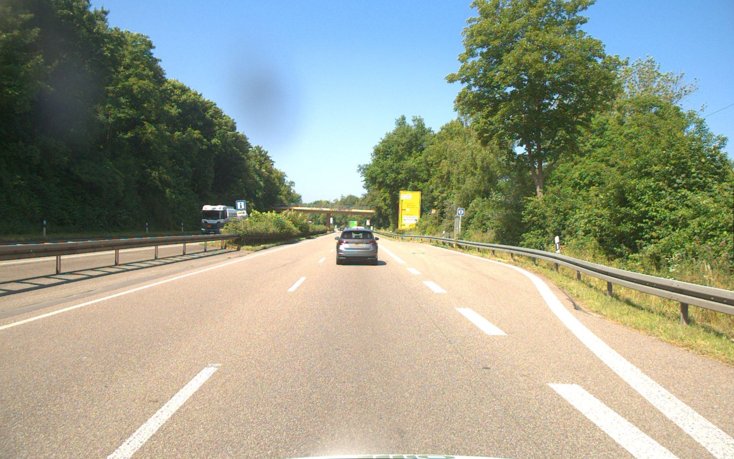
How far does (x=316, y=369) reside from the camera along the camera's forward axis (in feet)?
22.0

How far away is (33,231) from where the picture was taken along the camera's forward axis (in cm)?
4298

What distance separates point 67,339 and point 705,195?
13130 millimetres

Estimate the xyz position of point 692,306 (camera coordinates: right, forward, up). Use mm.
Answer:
(5338, 10313, -1287)

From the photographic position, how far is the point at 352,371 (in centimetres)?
669

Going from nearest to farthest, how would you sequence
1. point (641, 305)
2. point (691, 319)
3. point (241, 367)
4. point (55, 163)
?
point (241, 367) < point (691, 319) < point (641, 305) < point (55, 163)

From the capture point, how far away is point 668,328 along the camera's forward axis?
9574 millimetres

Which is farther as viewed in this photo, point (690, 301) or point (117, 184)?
point (117, 184)

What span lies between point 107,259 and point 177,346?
15.5 metres

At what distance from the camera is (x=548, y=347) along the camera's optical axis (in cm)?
819

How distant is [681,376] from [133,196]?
65.3 meters

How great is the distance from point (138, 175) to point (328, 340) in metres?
62.6

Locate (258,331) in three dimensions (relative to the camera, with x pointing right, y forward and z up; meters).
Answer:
(-1.70, 9.12, -1.49)

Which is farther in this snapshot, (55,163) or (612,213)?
(55,163)

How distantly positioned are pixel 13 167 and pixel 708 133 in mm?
45246

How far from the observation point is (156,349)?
7711mm

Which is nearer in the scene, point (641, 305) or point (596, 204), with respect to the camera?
point (641, 305)

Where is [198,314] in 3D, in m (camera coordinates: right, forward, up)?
(-3.05, 10.78, -1.47)

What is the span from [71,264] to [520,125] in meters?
19.8

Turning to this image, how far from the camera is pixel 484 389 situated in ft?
19.6

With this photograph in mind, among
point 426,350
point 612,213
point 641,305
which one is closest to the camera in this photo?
point 426,350

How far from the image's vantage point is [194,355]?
24.1 ft

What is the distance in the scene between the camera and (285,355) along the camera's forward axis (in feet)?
24.9
